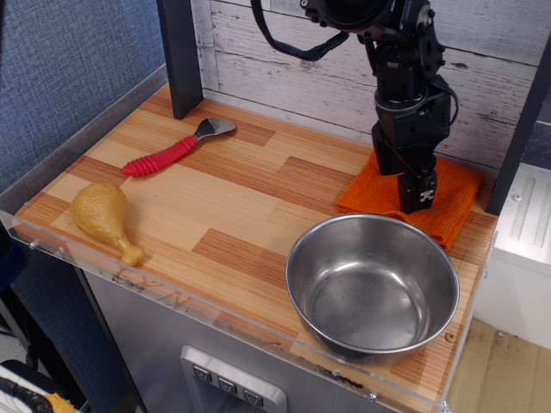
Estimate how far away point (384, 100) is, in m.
0.408
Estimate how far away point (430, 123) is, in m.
0.422
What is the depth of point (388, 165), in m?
0.500
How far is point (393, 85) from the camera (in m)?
0.398
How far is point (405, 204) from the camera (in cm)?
44.7
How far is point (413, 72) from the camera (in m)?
0.385
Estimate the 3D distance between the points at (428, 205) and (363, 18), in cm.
20.4
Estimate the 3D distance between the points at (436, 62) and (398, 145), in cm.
7.2
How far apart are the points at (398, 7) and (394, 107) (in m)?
0.082
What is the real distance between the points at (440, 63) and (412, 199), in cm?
11.5
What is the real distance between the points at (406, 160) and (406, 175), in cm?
1.4
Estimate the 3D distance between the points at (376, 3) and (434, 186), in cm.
18.1
